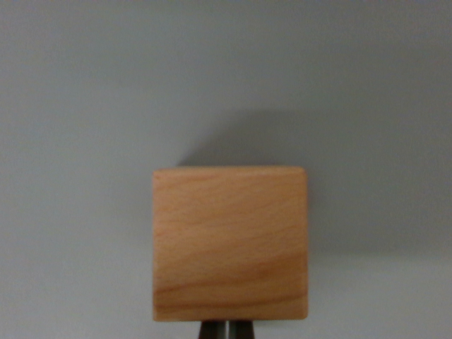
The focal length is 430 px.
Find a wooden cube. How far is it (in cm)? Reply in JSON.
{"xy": [231, 224], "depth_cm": 11.7}
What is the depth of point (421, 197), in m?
0.16
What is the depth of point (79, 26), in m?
0.16
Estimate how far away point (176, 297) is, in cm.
11.8
